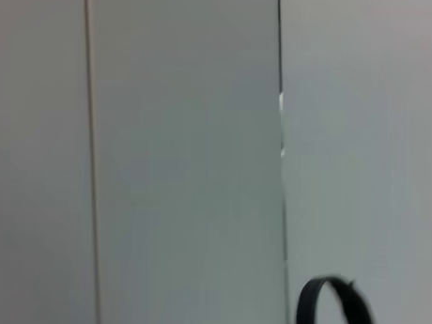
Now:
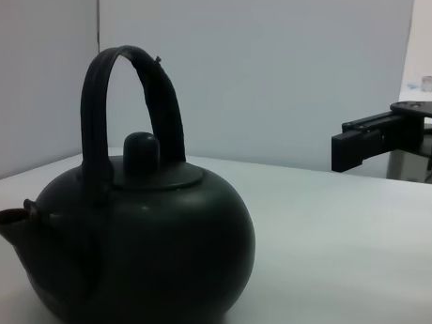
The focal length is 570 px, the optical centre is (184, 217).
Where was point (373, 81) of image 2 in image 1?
out of view
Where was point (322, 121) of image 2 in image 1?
out of view
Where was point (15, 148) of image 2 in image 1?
out of view
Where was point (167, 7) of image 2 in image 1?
[348, 214]
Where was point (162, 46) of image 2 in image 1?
[344, 247]
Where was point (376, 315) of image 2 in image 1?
out of view
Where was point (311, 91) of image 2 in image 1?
out of view
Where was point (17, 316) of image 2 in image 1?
out of view
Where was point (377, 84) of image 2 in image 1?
out of view
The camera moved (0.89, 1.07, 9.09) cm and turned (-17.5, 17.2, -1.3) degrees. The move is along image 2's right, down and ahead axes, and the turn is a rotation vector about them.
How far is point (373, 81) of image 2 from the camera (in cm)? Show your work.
In image 1: out of view, so can't triangulate
Estimated depth ≈ 68.8 cm
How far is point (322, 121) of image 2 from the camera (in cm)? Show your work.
In image 1: out of view, so can't triangulate
Estimated depth ≈ 72.2 cm
